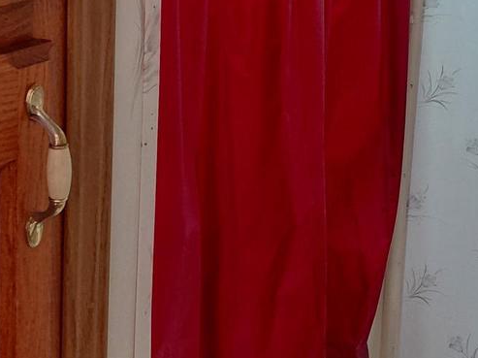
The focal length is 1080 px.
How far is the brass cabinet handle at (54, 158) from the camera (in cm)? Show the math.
Edges: (36, 85), (37, 247)
True span ~ 11.4 cm
Apparent span = sqrt((37 - 36)**2 + (247 - 85)**2) = 162 px
Depth = focal length * true span / apparent span = 1080 * 11.4 / 162 = 76.0 cm
